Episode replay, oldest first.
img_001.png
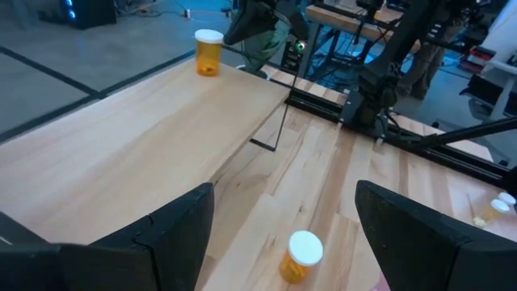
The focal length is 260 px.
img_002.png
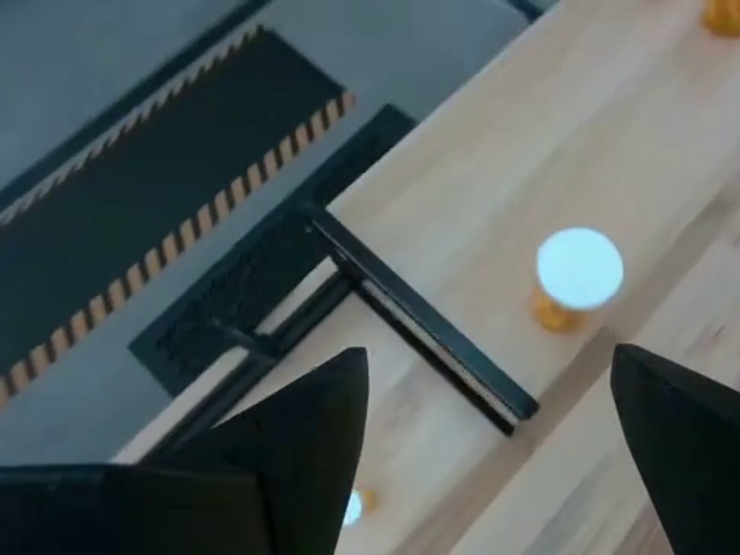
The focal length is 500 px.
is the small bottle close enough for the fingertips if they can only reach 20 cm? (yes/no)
no
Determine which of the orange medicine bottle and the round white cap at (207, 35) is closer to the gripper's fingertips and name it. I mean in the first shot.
the orange medicine bottle
